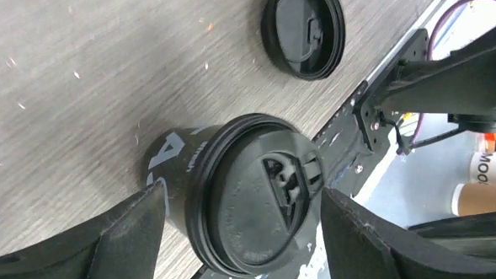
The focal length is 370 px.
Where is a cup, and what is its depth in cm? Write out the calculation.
Pixel: (238, 171)
Edges: (225, 124), (253, 274)
Apparent span = √((253 − 225)² + (274 − 124)²) = 153 px
True span ≈ 7.8 cm
Depth = focal length × true span / apparent span = 370 × 7.8 / 153 = 18.9 cm
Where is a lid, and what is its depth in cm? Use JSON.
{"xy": [303, 16], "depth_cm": 32.5}
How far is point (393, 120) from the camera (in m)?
0.47
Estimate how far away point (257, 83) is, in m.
0.31
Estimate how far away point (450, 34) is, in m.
0.58
